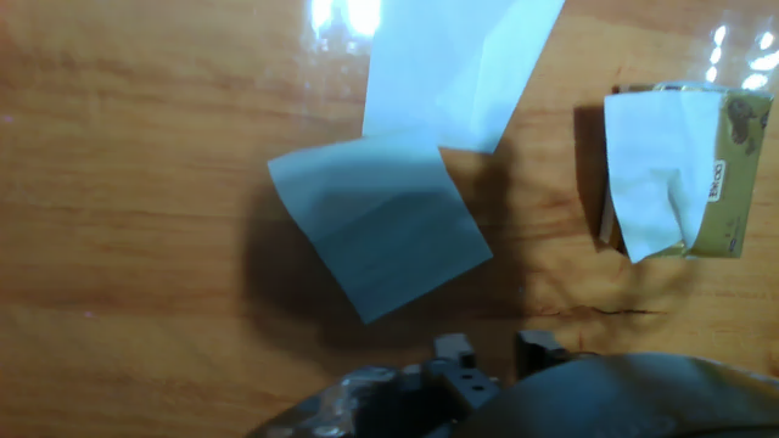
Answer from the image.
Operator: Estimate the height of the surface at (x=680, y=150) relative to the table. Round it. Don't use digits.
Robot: Seven centimetres
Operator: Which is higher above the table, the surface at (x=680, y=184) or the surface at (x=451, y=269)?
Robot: The surface at (x=680, y=184)
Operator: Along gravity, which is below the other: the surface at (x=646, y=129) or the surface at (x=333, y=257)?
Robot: The surface at (x=333, y=257)
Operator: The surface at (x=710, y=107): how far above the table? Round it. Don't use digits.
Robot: Six centimetres
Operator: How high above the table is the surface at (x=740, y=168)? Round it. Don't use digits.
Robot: Six centimetres
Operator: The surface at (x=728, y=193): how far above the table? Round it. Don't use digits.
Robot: Six centimetres
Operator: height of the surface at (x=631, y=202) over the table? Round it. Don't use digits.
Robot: Six centimetres
